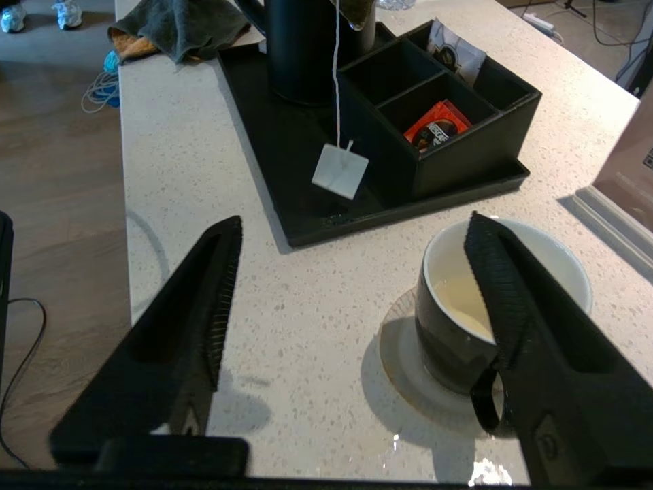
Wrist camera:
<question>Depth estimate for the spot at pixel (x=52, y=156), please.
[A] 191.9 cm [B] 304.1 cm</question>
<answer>[A] 191.9 cm</answer>
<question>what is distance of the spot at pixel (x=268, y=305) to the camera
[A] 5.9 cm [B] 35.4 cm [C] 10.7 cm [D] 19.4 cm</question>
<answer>[B] 35.4 cm</answer>
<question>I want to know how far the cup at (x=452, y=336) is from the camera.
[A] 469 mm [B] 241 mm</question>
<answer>[B] 241 mm</answer>
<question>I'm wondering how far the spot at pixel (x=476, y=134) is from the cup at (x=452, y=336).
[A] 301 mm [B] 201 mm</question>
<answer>[B] 201 mm</answer>
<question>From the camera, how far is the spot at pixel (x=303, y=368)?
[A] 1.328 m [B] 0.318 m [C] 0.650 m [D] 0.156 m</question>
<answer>[B] 0.318 m</answer>
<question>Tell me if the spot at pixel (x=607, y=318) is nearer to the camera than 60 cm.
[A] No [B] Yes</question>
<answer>[B] Yes</answer>
